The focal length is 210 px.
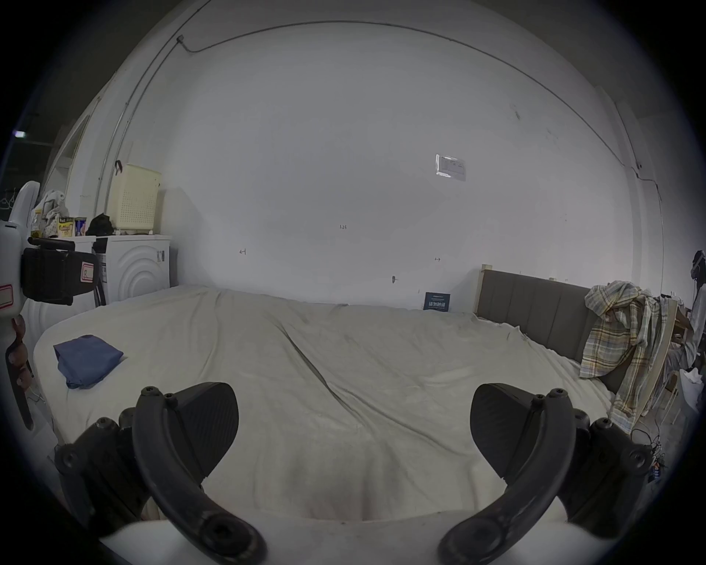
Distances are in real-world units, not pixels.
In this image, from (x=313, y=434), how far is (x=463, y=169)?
159.1 centimetres

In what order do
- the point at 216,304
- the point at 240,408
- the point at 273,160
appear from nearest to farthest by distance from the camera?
the point at 240,408 < the point at 216,304 < the point at 273,160

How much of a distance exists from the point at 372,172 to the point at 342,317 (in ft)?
2.93

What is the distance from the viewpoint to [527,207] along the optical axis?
1.20 m

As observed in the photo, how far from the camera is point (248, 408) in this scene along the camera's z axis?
32.9 cm

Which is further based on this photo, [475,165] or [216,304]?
[475,165]

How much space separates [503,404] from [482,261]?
1.47 m

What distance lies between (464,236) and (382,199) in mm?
597

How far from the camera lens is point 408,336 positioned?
30.83 inches

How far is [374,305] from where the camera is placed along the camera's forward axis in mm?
1288

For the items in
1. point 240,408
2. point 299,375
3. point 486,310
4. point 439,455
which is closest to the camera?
point 439,455

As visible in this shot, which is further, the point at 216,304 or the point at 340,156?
the point at 340,156

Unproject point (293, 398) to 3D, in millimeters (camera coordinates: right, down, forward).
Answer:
(-123, 243, 385)

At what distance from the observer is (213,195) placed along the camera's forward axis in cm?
118.3

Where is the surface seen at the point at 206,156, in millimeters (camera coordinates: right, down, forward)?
(-1101, -955, 1133)

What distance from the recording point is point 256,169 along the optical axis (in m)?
1.16

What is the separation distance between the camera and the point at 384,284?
4.178ft

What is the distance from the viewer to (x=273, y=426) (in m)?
0.30

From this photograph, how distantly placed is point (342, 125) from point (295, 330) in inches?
50.30

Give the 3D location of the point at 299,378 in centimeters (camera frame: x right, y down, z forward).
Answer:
(-12.8, 22.9, 45.6)

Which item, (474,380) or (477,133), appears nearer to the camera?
(474,380)

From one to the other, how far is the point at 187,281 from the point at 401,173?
5.572 ft

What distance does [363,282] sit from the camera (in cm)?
127.0
